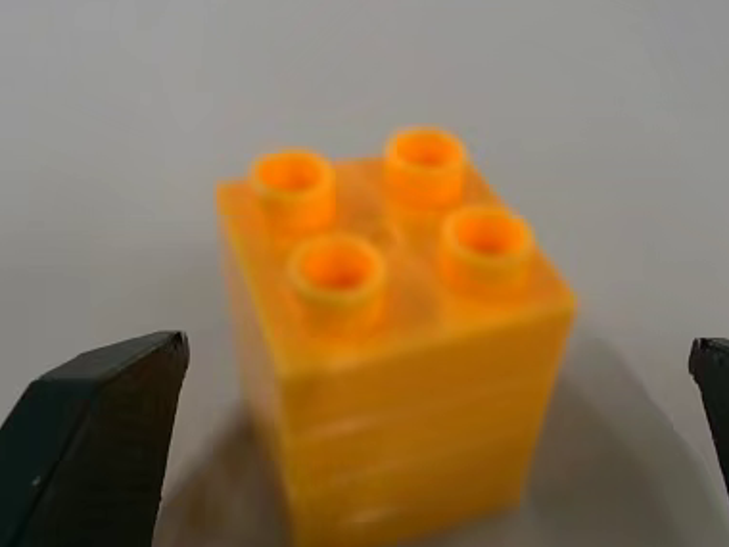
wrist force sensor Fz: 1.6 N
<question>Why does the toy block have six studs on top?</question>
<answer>It doesn't, it has four.</answer>
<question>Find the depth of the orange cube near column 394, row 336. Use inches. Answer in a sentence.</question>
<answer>The depth is 3.2in.</answer>
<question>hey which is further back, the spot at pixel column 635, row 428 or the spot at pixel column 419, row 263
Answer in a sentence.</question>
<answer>The spot at pixel column 635, row 428 sits farther back.</answer>
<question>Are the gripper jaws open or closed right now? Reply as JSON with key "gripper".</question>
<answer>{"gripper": "open"}</answer>
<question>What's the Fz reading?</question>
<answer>1.6 N</answer>
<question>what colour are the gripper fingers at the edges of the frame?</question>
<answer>Black or very dark</answer>
